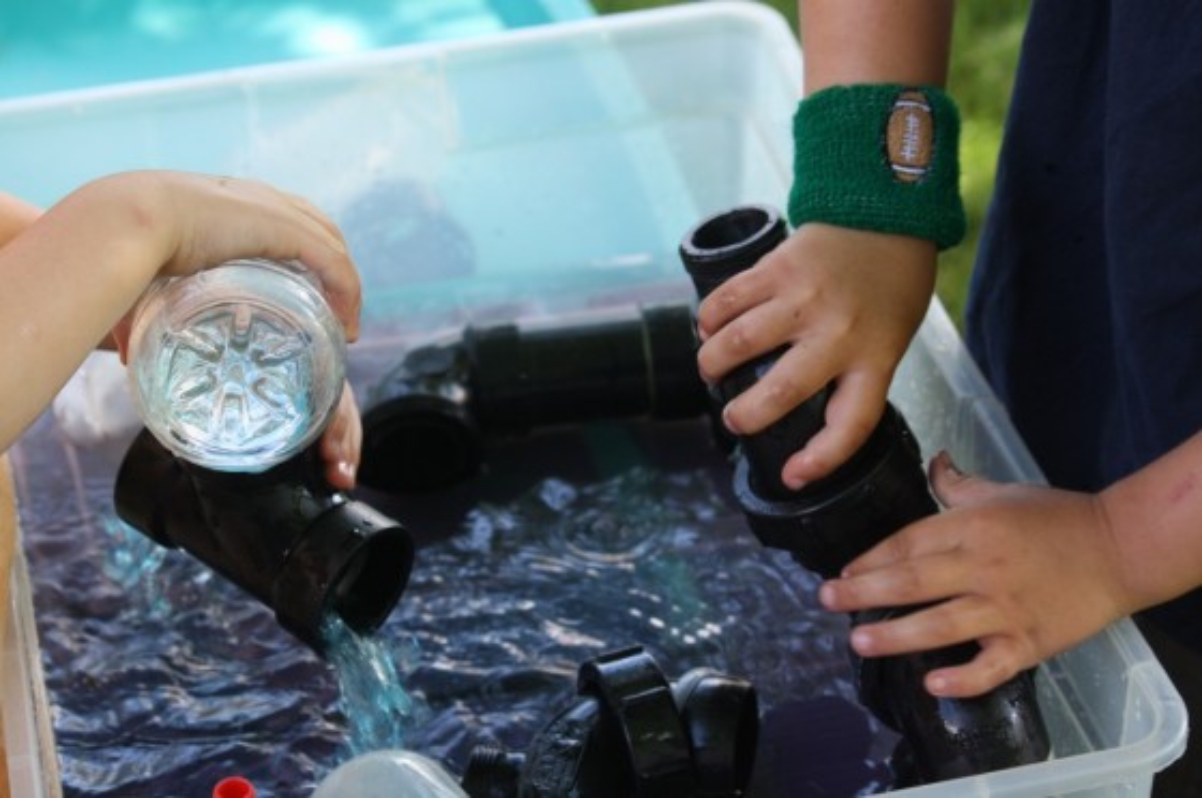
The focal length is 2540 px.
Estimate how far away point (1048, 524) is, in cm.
78.5
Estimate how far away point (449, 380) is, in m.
0.969
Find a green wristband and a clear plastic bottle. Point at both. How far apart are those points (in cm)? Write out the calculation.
Green wristband: at (878, 161), depth ≈ 83.5 cm
Clear plastic bottle: at (237, 363), depth ≈ 80.5 cm
Difference across the image ≈ 21.7 cm
Depth difference = 83.5 − 80.5 = 3.0 cm
Distance = √(difference across the image² + depth difference²) = √(21.7² + 3.0²) = 21.9 cm
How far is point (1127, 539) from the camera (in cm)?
77.8
